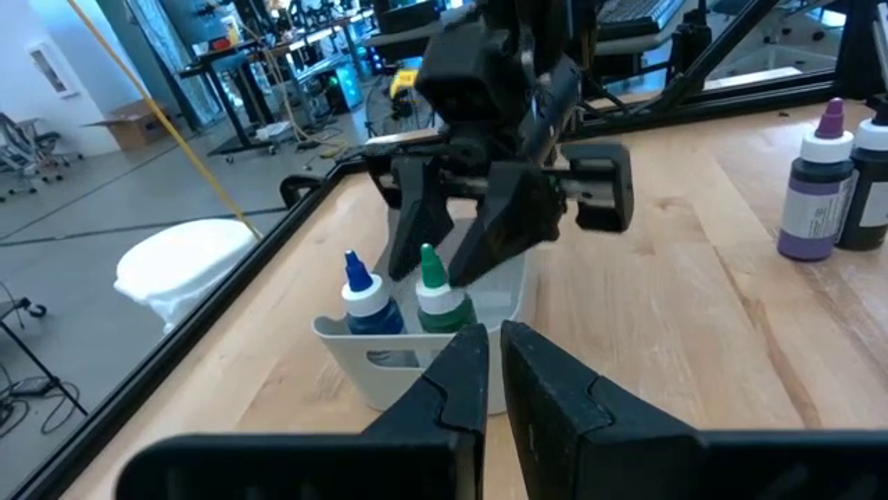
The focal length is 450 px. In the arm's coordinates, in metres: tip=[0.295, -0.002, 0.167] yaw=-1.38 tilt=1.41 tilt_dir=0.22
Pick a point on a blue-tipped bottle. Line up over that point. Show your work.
Blue-tipped bottle: at (375, 318)
Going straight down, the gripper lands: below the image
Error right in the image: about -0.076 m
Error up in the image: about 0.140 m
Image right, in the arm's axes = (cos(yaw), sin(yaw)) = (cos(-1.38), sin(-1.38)) = (0.190, -0.982)
Image up, in the arm's axes = (-sin(yaw), cos(yaw)) = (0.982, 0.190)
Move = error right * image right + error up * image up = -0.076 * (0.190, -0.982) + 0.140 * (0.982, 0.190) = (0.123, 0.101) m
Target = tip + move = (0.295, -0.002) + (0.123, 0.101) = (0.418, 0.099) m
Length of the move = sqrt(0.123^2 + 0.101^2) = 0.159 m
Lined up before the move (within 0.02 m)? 0.159 >= 0.02, so no
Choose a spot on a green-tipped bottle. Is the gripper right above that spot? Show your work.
Green-tipped bottle: at (446, 313)
Going straight down, the gripper lands: below the image
Error right in the image: about -0.029 m
Error up in the image: about 0.126 m
Image right, in the arm's axes = (cos(yaw), sin(yaw)) = (cos(-1.38), sin(-1.38)) = (0.190, -0.982)
Image up, in the arm's axes = (-sin(yaw), cos(yaw)) = (0.982, 0.190)
Move = error right * image right + error up * image up = -0.029 * (0.190, -0.982) + 0.126 * (0.982, 0.190) = (0.118, 0.052) m
Target = tip + move = (0.295, -0.002) + (0.118, 0.052) = (0.413, 0.050) m
Length of the move = sqrt(0.118^2 + 0.052^2) = 0.129 m
Lined up (within 0.02 m)? 0.129 >= 0.02, so no
